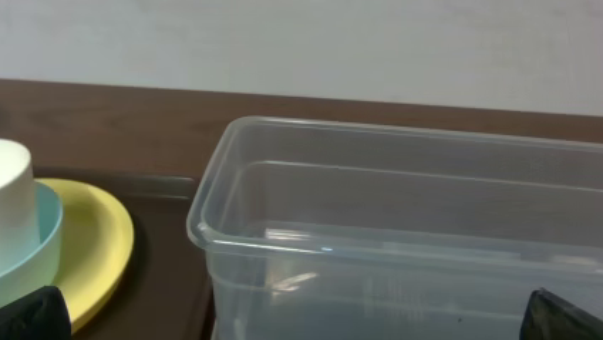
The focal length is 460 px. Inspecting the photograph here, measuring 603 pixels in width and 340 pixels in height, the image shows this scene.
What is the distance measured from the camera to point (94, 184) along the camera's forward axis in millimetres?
404

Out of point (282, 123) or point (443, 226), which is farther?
point (443, 226)

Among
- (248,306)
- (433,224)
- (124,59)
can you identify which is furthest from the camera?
(124,59)

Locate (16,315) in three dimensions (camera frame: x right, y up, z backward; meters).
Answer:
(-0.050, -0.025, -0.079)

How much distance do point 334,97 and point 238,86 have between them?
12.7cm

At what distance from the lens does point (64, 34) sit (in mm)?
579

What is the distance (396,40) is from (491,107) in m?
0.152

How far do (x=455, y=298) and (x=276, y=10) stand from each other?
1.391 ft

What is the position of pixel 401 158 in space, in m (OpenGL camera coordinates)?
(0.071, 0.008, -0.328)

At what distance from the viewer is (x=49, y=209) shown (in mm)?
306

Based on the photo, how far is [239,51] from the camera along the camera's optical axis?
1.895 ft

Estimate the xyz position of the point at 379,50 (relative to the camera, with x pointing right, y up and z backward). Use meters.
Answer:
(0.094, 0.146, -0.562)

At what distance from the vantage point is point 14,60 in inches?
23.70

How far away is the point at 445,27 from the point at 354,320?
412 millimetres

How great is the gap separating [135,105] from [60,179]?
17.3 cm

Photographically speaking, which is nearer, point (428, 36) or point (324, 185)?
point (324, 185)

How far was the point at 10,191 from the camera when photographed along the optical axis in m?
0.255

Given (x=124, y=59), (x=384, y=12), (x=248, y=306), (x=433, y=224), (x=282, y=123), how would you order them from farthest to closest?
(x=124, y=59) → (x=384, y=12) → (x=433, y=224) → (x=282, y=123) → (x=248, y=306)

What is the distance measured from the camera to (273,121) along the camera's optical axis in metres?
0.319

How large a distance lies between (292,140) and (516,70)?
37.0cm

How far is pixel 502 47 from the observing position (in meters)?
0.548

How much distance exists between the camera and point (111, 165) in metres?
0.440

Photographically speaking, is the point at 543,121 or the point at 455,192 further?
the point at 543,121
